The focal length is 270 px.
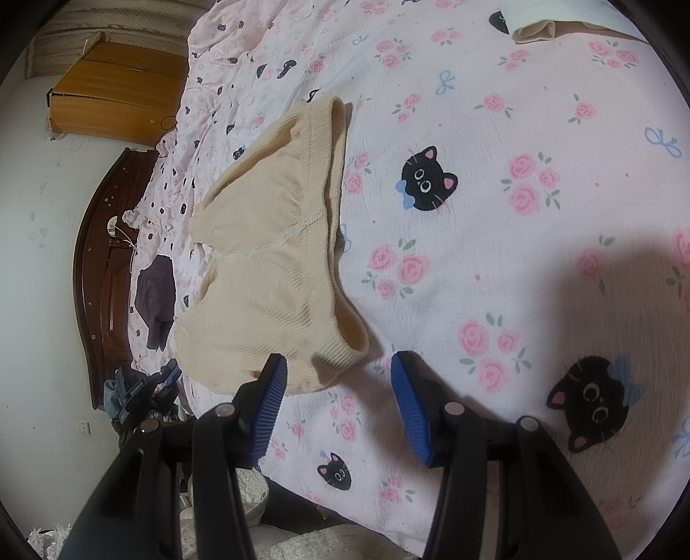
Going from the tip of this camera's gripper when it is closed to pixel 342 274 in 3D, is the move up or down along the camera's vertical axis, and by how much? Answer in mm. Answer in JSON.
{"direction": "up", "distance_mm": 46}

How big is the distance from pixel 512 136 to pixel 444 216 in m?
0.05

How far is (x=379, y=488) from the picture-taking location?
116 mm

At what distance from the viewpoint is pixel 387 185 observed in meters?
0.13

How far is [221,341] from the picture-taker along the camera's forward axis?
0.25 metres

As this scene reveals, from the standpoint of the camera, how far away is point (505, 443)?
6.1 centimetres

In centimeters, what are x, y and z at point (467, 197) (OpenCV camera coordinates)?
(5.3, -3.8, 9.5)

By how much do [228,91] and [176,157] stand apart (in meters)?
0.38

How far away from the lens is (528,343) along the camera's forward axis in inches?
2.70

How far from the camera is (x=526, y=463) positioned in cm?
4.8

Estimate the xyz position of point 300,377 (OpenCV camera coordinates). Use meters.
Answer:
(-0.024, 0.054, 0.160)

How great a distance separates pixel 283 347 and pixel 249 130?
29.2 centimetres

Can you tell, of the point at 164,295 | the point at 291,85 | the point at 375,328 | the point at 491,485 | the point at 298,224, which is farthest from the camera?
the point at 164,295

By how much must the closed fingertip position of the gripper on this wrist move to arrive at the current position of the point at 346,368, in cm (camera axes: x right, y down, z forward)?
(0.3, 0.4, 0.7)

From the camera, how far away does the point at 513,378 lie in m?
0.07

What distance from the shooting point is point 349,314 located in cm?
13.7

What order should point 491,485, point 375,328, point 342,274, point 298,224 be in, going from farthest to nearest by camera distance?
1. point 298,224
2. point 342,274
3. point 375,328
4. point 491,485

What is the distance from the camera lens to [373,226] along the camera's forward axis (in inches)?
5.27

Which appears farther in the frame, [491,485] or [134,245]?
[134,245]

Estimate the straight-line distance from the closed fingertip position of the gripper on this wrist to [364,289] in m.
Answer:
0.04

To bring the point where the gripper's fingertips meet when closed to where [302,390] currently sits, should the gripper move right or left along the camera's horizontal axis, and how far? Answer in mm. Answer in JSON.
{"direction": "left", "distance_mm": 24}

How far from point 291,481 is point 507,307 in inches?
8.15

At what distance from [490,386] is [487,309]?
0.03 m

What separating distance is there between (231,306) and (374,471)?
184 mm

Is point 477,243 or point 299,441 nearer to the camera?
point 477,243

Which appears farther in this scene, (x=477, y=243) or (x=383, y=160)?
(x=383, y=160)

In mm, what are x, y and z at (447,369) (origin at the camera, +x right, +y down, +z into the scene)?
(41, 29, 92)
